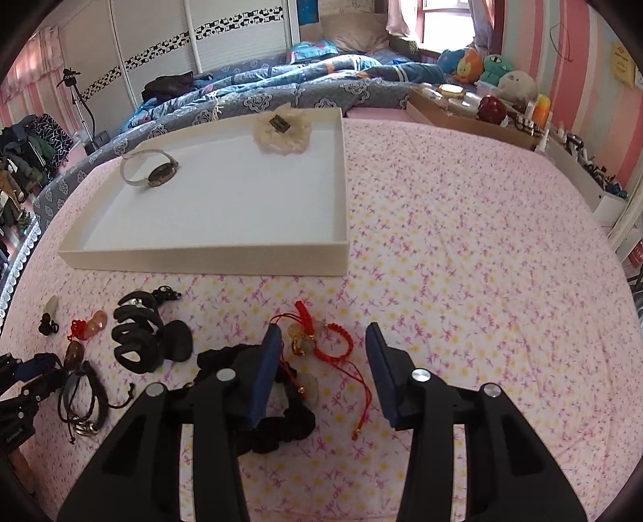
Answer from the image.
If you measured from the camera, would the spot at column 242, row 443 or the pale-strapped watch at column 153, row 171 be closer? The spot at column 242, row 443 is nearer the lens.
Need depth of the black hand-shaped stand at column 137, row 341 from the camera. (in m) I'd say 0.101 m.
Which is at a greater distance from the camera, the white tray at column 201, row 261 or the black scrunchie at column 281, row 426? Probably the white tray.
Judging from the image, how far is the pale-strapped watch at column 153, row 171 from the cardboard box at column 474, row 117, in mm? ~618 mm
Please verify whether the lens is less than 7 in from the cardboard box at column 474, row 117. no
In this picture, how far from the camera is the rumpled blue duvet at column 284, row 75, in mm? I'd estimate 991 mm.
